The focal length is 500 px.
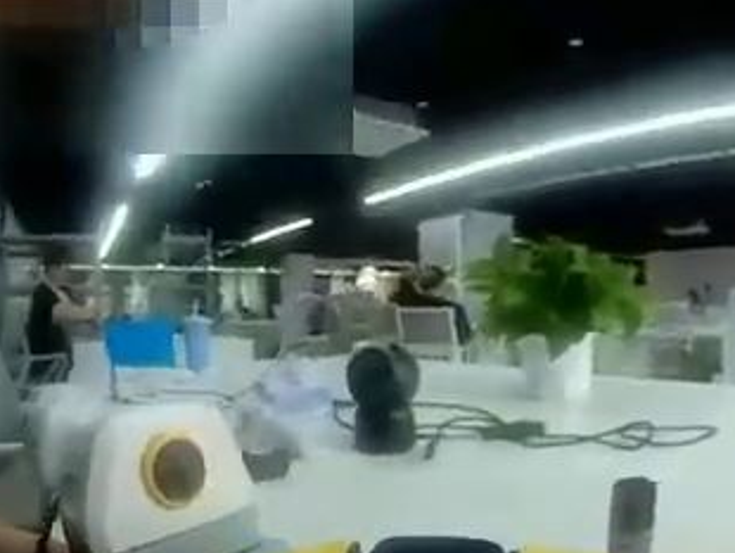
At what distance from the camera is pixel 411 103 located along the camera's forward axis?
3.717 m

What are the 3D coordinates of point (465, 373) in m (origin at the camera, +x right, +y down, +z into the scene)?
(0.250, 0.249, 1.259)

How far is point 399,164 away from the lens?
4857 mm

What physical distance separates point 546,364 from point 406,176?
4.167m

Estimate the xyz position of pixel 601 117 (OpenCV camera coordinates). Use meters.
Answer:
(1.772, -1.278, 3.505)

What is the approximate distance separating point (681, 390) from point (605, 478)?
21.29 inches

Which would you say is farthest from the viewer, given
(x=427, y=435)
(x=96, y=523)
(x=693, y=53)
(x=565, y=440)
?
(x=693, y=53)

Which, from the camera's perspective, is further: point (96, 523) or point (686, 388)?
point (686, 388)

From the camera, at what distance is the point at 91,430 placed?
152mm

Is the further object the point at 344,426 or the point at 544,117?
the point at 544,117

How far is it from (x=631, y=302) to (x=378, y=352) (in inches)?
19.56

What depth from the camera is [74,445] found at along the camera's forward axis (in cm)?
15.0

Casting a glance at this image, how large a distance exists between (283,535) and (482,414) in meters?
0.493

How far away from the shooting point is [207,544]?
0.548 feet

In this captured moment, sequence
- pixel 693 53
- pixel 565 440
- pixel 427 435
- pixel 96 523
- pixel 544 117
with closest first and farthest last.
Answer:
1. pixel 96 523
2. pixel 565 440
3. pixel 427 435
4. pixel 693 53
5. pixel 544 117

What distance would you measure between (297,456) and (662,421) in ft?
1.709

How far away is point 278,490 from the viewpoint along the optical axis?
0.485 m

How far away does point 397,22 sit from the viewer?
8.890 ft

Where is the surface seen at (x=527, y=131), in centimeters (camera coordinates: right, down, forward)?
(129.7, -122.6, 394.3)

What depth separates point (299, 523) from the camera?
40.0cm

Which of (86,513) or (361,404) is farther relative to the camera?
(361,404)

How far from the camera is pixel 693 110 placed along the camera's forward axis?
2955 mm

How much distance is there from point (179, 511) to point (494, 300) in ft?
2.593
